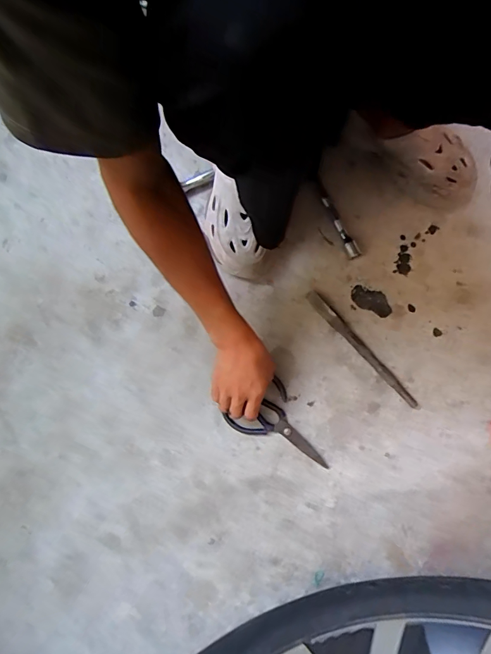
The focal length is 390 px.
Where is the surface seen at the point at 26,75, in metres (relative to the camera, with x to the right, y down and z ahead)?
(-0.145, -0.167, 0.260)

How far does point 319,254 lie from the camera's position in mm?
679

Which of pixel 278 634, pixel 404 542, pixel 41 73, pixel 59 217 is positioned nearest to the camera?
pixel 41 73

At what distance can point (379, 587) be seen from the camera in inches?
21.26

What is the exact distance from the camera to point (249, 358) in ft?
1.79

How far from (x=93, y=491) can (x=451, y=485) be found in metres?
0.56

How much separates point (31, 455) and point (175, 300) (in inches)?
13.27

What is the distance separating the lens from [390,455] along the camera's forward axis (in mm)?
625

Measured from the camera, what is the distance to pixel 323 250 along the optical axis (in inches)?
26.73

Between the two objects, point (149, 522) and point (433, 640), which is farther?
point (149, 522)

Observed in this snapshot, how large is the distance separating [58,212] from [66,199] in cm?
2.8

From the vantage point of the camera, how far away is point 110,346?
0.64 meters

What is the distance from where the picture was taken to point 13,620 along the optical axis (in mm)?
578

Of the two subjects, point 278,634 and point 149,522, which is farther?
point 149,522

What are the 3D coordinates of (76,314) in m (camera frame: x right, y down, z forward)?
(-0.282, -0.022, 0.652)

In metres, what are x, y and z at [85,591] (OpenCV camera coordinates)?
(-0.243, 0.402, 0.594)

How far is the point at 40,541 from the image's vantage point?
60.7 cm

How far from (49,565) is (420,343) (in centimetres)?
68.3

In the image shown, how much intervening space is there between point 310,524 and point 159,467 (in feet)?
0.84

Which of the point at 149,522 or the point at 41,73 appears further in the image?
the point at 149,522

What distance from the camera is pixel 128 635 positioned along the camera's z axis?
1.909 ft

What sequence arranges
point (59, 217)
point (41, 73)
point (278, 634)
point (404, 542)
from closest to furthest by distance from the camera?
point (41, 73)
point (278, 634)
point (404, 542)
point (59, 217)

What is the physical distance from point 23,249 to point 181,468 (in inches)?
18.18
